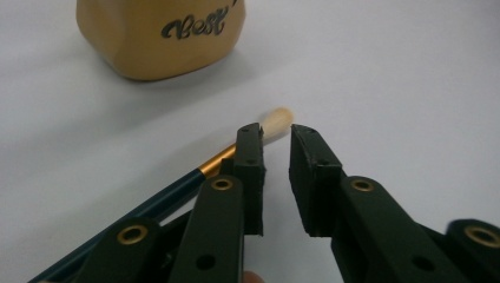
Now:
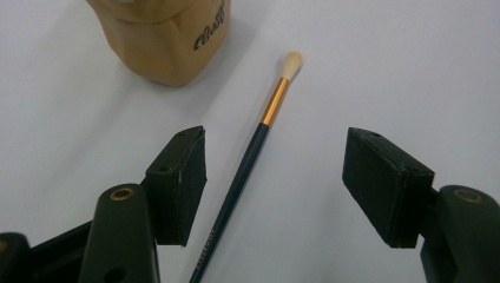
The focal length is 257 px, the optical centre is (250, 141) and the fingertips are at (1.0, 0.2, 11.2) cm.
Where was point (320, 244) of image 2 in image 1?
out of view
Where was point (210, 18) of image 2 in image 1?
[199, 10]
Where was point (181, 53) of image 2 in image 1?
[139, 26]
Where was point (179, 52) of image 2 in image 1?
[137, 24]
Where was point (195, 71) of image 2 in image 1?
[156, 69]
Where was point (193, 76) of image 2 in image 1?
[154, 77]
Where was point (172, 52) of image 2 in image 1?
[128, 18]
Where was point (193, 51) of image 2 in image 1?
[161, 37]
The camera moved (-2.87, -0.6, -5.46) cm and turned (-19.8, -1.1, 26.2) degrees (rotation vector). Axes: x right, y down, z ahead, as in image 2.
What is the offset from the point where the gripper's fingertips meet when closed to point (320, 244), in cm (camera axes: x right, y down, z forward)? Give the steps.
In image 1: out of view, so can't triangulate
Estimated depth ≈ 15.5 cm
Right of the camera = (x − centre x) × depth ÷ focal length = (320 − 250) × 15.5 ÷ 257 = 4.2 cm
Down from the camera = (y − centre y) × depth ÷ focal length = (244 − 141) × 15.5 ÷ 257 = 6.2 cm
Offset = (right, down, depth) − fingertips = (4.2, 6.2, 15.5) − (1.0, 0.2, 11.2) = (3.2, 6.0, 4.3) cm
Between the fingers? no
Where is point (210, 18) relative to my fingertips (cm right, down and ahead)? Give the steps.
In image 1: (199, 10)
Lens distortion: small
Without the rotation = (199, 10) rotated by (19.8, 1.1, -26.2) degrees = (102, -77)
Shift in x = 102 − 210 = -108 px
Pixels from centre = 102 − 250 = -148 px
Depth = (focal length × move right − pixels from centre × move ahead) ÷ shift = (257 × (-2.87) − (-148) × (-5.46)) ÷ (-108) = (-737.59 − 808.08) ÷ (-108) = -1545.67 ÷ (-108) = 14.3 cm
Right of the camera = (x − centre x) × depth ÷ focal length = (210 − 250) × 14.3 ÷ 257 = -2.2 cm
Down from the camera = (y − centre y) × depth ÷ focal length = (18 − 141) × 14.3 ÷ 257 = -6.8 cm
Offset = (right, down, depth) − fingertips = (-2.2, -6.8, 14.3) − (1.0, 0.2, 11.2) = (-3.2, -7.0, 3.1) cm
Between the fingers? no
